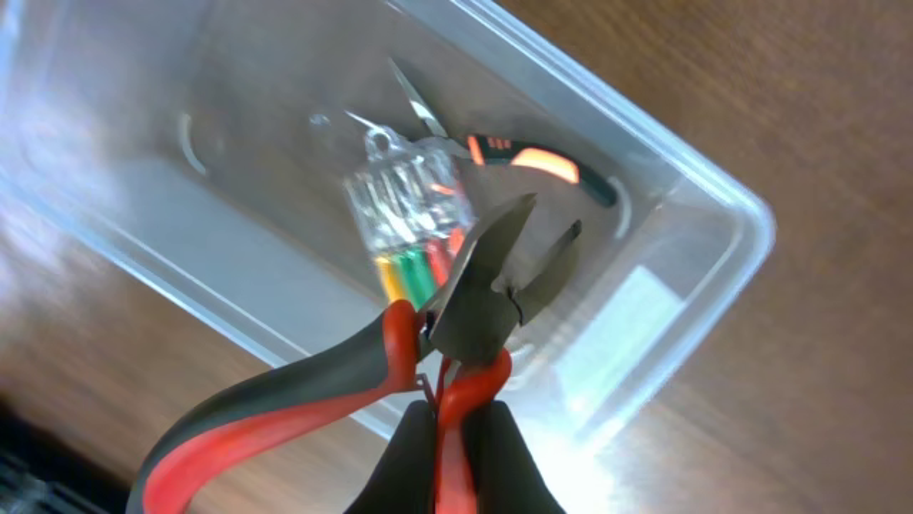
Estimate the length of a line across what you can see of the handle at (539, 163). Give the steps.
Real size ≈ 9.2 cm
Edge pixels: (467, 140), (613, 188)
Apparent size = √((613 - 467)² + (188 - 140)²) = 154 px
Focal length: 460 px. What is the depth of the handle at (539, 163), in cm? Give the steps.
Depth = focal length · real size / apparent size = 460 · 9.2 / 154 = 27.5 cm
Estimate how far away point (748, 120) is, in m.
0.27
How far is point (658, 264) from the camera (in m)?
0.25
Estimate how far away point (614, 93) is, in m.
0.18
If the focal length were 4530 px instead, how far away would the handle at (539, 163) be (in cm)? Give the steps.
Depth = focal length · real size / apparent size = 4530 · 9.2 / 154 = 270.6 cm
